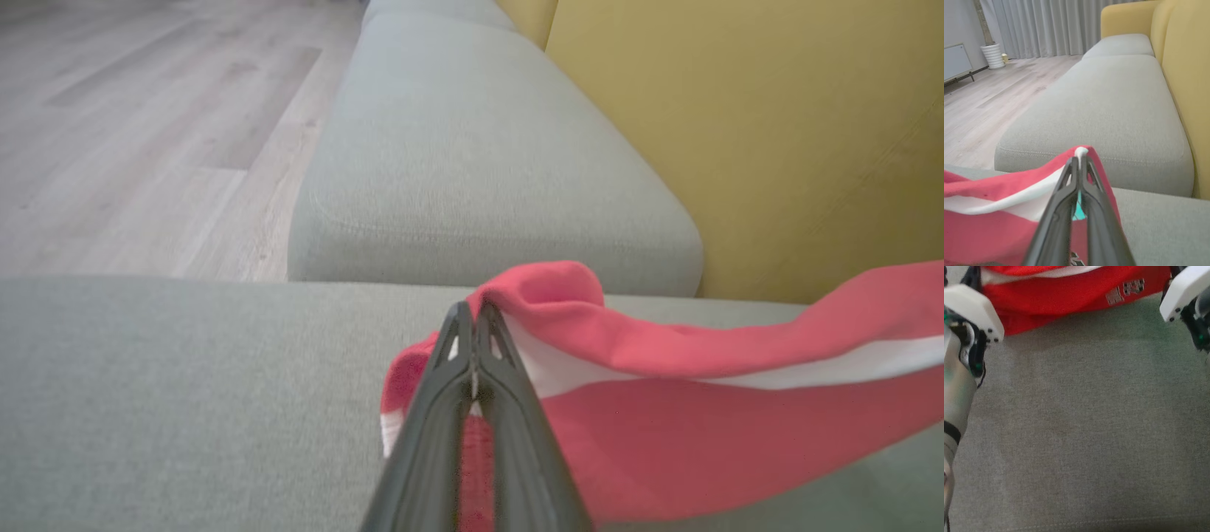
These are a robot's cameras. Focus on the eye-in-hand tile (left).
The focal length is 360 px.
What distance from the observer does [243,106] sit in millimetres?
1250

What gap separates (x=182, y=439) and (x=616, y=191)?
0.513m

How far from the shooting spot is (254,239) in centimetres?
81.2

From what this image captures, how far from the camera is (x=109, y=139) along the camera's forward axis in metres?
0.977

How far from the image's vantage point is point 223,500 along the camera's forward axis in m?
0.163

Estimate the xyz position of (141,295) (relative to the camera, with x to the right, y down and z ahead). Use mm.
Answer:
(-235, 10, 248)

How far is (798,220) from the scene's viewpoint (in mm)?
437

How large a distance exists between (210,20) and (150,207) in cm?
183.0

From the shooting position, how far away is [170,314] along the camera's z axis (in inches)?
9.38

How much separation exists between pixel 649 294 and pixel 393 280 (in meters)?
0.338

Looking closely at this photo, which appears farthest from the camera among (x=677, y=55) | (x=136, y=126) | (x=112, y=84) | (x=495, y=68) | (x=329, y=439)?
(x=112, y=84)

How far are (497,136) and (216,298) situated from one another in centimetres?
41.4

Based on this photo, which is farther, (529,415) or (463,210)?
(463,210)

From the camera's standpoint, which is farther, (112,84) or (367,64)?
(112,84)

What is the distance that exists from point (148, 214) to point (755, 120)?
1182 mm

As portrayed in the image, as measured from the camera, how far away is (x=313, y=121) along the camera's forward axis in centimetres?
126.3

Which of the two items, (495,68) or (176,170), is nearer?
(495,68)

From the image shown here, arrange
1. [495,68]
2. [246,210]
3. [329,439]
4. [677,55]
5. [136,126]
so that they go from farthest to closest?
1. [136,126]
2. [246,210]
3. [495,68]
4. [677,55]
5. [329,439]

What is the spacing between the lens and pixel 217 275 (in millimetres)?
719

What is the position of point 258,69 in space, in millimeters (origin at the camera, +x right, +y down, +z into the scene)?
(-917, -913, 1512)

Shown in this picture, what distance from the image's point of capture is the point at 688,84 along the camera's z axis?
0.603 metres

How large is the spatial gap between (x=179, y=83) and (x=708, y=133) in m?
1.723

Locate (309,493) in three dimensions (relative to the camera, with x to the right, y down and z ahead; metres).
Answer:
(-0.079, 0.102, 0.170)
